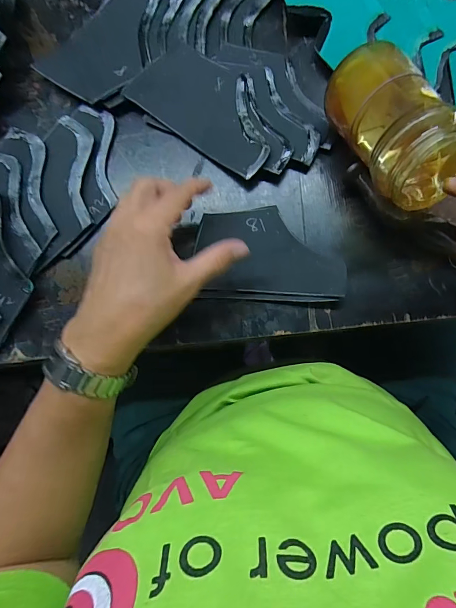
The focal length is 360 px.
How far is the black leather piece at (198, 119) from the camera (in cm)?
34.5
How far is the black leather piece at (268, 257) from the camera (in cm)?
33.7
